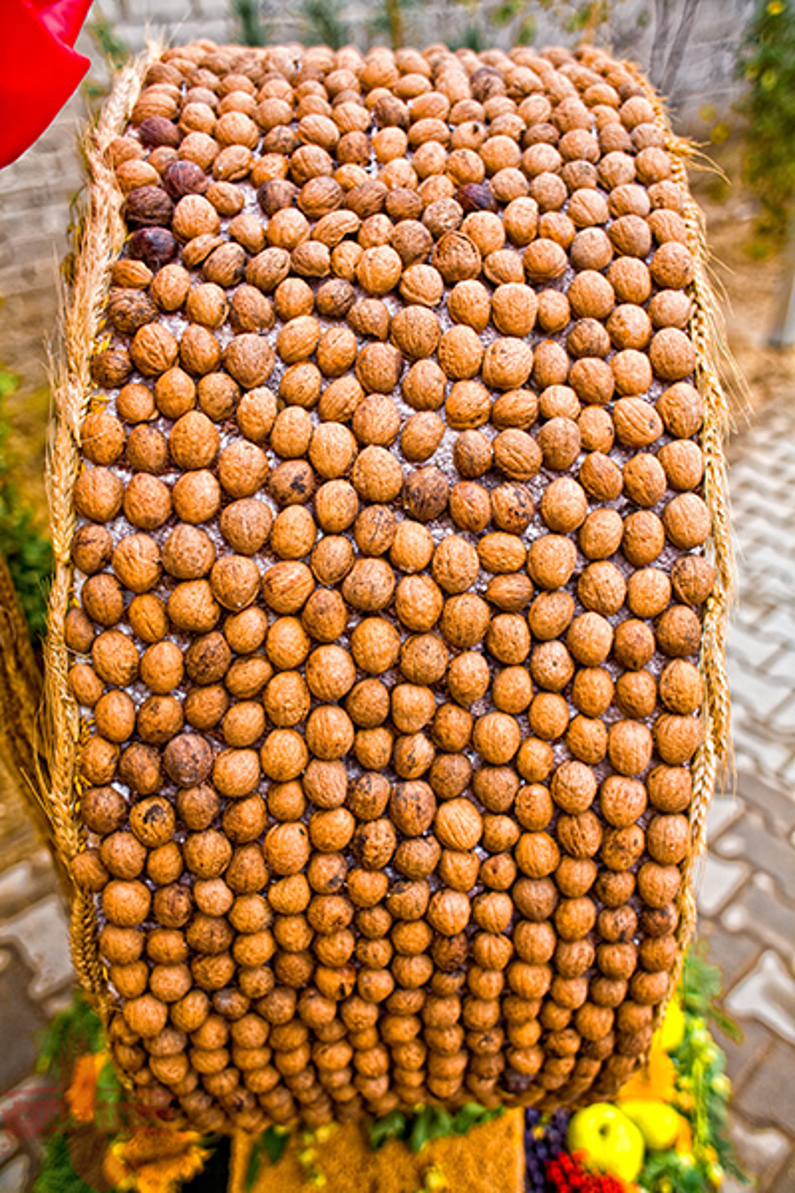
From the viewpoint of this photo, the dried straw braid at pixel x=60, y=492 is 0.818m away.
